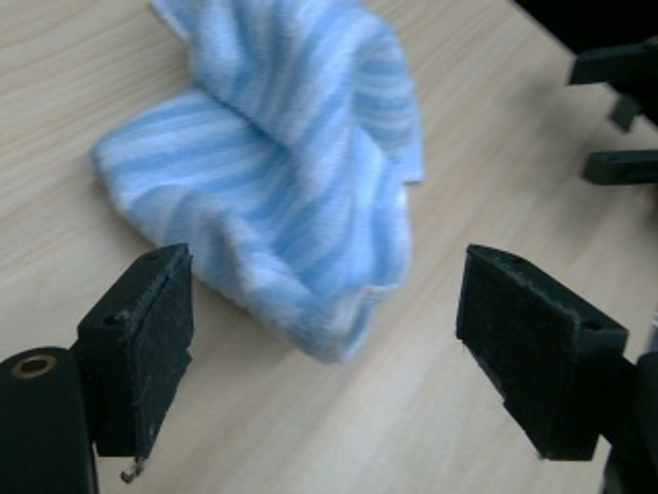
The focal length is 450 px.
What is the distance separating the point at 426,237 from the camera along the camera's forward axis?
262 mm

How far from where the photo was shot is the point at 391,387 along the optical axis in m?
0.215

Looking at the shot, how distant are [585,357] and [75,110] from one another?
22.9cm

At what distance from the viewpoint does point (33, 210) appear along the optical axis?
18.2cm

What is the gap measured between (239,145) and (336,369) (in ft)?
0.368

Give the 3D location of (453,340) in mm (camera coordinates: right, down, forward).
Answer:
(64, 49, 240)

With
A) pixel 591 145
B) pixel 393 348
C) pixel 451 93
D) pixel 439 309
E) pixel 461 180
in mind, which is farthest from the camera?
pixel 591 145

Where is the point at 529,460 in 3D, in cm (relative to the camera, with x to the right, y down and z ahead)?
(9.8, 10.5, 22.9)

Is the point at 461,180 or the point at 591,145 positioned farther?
the point at 591,145

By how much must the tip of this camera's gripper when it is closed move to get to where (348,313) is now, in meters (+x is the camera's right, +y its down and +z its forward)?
(0.007, 0.013, 0.027)

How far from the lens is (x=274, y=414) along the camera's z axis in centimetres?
18.8

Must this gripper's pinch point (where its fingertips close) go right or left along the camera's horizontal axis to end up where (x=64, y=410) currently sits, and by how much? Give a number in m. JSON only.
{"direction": "left", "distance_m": 0.033}

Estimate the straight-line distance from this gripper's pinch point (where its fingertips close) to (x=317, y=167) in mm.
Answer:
65

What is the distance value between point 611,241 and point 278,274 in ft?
0.895

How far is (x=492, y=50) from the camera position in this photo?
371 millimetres

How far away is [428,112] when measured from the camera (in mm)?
310

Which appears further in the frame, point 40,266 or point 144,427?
point 40,266

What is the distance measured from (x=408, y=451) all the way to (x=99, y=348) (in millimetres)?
174

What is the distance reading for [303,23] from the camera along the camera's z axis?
16.8cm

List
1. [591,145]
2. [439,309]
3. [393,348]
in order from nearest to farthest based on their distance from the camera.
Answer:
[393,348] < [439,309] < [591,145]

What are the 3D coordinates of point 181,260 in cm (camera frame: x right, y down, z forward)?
(-3.2, 0.3, 9.3)

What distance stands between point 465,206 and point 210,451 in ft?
0.664

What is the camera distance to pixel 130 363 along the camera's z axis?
67 millimetres

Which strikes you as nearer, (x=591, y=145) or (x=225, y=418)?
(x=225, y=418)

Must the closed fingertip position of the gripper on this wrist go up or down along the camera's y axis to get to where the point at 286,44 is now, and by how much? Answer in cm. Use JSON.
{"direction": "up", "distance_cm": 8.5}

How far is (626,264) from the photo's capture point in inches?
12.68

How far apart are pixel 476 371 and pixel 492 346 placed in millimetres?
157
